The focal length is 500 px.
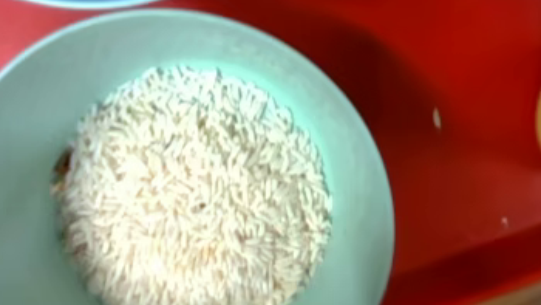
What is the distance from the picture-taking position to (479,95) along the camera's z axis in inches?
6.90

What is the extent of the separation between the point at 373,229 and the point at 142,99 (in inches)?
3.28

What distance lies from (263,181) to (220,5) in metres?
0.060

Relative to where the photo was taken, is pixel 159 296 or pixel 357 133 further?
pixel 159 296

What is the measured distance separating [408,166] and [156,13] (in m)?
0.102

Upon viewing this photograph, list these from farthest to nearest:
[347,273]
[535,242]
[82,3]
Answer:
1. [535,242]
2. [347,273]
3. [82,3]

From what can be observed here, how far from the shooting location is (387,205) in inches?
5.55

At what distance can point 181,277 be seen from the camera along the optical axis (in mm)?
174

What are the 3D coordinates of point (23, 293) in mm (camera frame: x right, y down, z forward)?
(-74, 43, 155)

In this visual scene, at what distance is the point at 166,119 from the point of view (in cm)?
16.7

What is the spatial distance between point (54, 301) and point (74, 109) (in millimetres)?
61

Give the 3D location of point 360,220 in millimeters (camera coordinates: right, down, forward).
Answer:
(28, 21, 155)

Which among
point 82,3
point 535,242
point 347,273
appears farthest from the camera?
point 535,242

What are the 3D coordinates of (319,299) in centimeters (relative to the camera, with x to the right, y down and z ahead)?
(1.6, 4.9, 16.3)

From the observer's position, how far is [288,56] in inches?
5.15

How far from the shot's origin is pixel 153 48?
15.0 centimetres

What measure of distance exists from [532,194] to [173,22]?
0.464 ft

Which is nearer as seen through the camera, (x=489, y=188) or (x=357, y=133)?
(x=357, y=133)

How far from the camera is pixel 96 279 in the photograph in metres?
0.175

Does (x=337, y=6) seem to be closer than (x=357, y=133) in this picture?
No

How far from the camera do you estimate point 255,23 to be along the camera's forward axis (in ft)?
0.569

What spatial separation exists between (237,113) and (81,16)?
0.059m

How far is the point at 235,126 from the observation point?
16.8 centimetres
